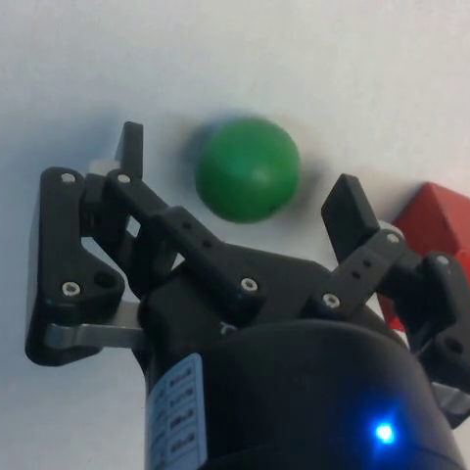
Operator: At what distance from the camera does the small green ball appear (centimeters)?
Robot: 22.7 cm
Operator: open gripper how much for the small green ball (centimeters)?
Robot: 4.1 cm
Operator: Compute the depth of the red cube in camera coordinates. Give it in centimeters.
Robot: 25.2 cm
